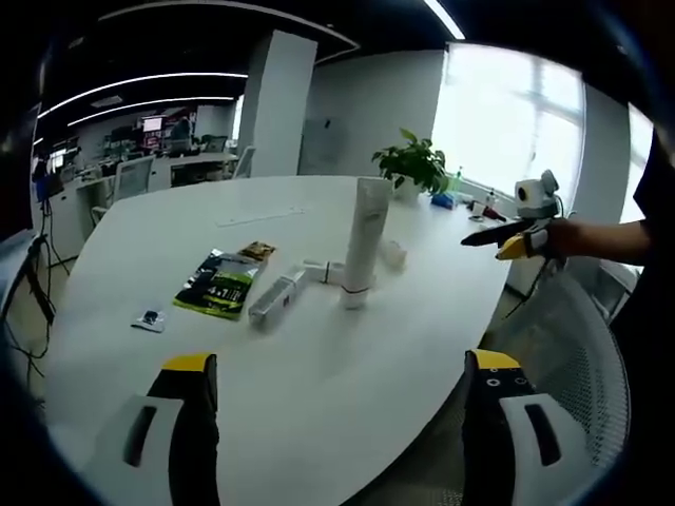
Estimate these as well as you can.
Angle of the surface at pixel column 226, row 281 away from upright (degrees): 88
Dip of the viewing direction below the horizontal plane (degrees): 28
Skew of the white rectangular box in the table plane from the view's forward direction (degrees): 18
